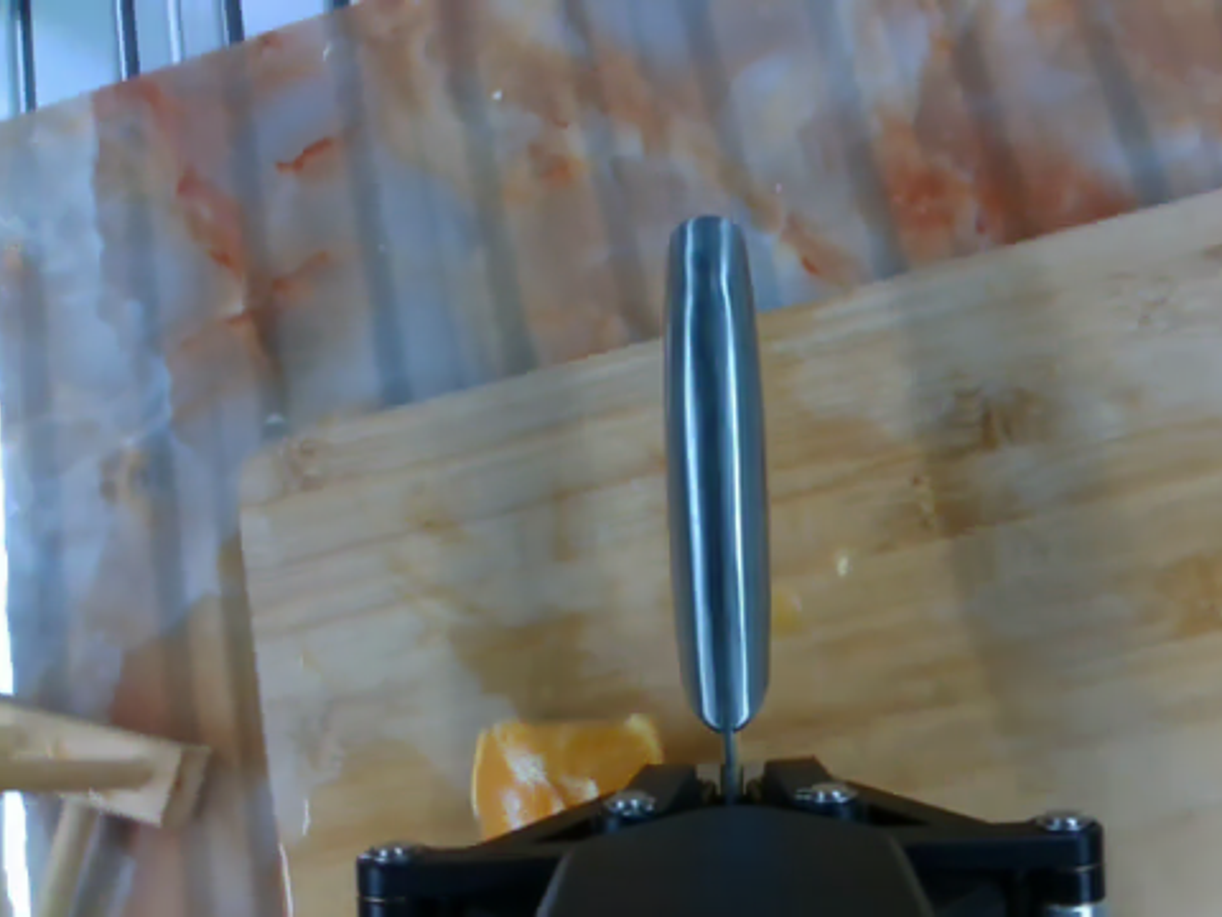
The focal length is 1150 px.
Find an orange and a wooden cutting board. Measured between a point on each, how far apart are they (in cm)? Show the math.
Orange: pixel (553, 765), depth ≈ 28.6 cm
Wooden cutting board: pixel (1151, 615), depth ≈ 29.6 cm
Offset across the image ≈ 15.6 cm
Depth offset = 29.6 − 28.6 = 1.0 cm
Straight-line distance = √(offset across the image² + depth offset²) = √(15.6² + 1.0²) = 15.6 cm
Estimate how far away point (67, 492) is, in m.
0.366
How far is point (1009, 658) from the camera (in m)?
0.299
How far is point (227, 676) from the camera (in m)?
0.344
